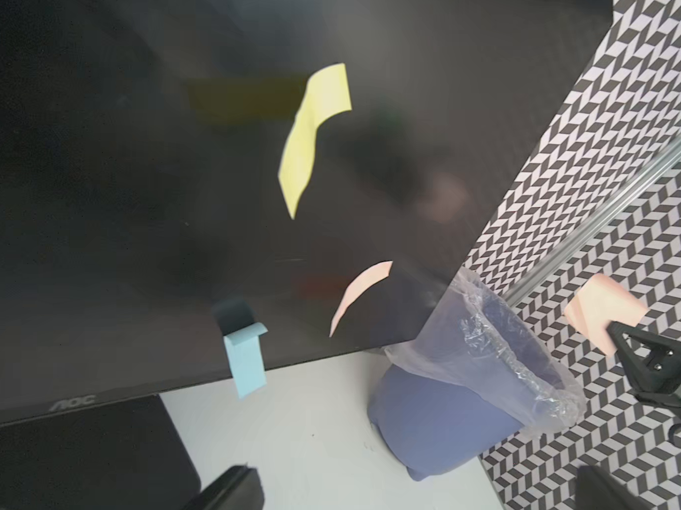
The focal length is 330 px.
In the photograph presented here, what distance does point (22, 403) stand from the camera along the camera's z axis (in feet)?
0.51

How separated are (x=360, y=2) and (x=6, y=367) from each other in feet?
0.63

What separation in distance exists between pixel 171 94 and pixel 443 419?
478mm

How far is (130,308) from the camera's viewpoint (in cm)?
16.3

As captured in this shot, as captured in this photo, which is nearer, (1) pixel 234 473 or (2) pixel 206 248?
(1) pixel 234 473

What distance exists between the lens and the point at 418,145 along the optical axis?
21.9 cm

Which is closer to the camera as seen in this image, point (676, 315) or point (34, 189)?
point (34, 189)

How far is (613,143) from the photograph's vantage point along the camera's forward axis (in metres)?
0.57

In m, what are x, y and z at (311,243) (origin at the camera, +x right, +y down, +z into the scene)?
(-0.016, -0.006, 0.211)

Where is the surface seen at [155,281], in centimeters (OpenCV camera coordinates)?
(-8.1, 1.2, 16.3)

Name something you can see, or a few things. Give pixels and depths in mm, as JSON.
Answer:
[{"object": "monitor", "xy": [49, 172], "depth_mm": 120}]

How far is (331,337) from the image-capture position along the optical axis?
30.1 centimetres

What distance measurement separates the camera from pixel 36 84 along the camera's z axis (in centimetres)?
10.8

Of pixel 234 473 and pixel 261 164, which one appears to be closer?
pixel 234 473

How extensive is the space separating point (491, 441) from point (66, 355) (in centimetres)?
51.8

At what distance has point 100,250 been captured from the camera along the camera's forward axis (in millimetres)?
142

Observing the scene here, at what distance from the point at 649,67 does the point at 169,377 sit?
0.73 m

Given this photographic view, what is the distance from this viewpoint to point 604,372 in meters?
0.65
